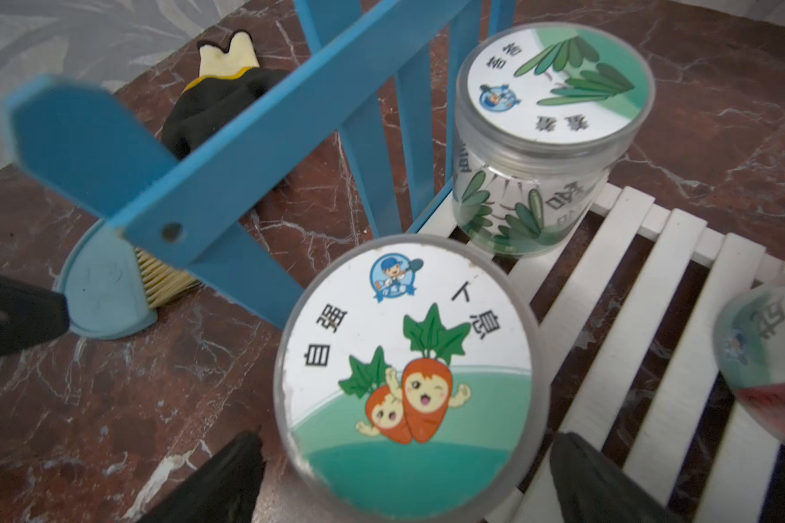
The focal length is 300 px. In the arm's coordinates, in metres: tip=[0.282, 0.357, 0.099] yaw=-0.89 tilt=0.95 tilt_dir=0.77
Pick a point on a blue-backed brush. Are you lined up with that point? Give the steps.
Blue-backed brush: at (106, 288)
Spot straight below the gripper: (408, 444)
Offset right in the picture ≈ -0.250 m
Offset up in the picture ≈ 0.100 m
Picture right, in the arm's axes = (cos(yaw), sin(yaw)) = (cos(-0.89), sin(-0.89)) = (0.629, -0.777)
Picture up, in the arm's axes = (-sin(yaw), cos(yaw)) = (0.777, 0.629)
Move = offset right × picture right + offset up × picture up = -0.250 × (0.629, -0.777) + 0.100 × (0.777, 0.629) = (-0.080, 0.257) m
Target = tip + move = (0.282, 0.357) + (-0.080, 0.257) = (0.202, 0.614) m
Length of the move = √((-0.080)² + 0.257²) = 0.269 m
Lined up (within 0.02 m)? 0.269 ≥ 0.02, so no
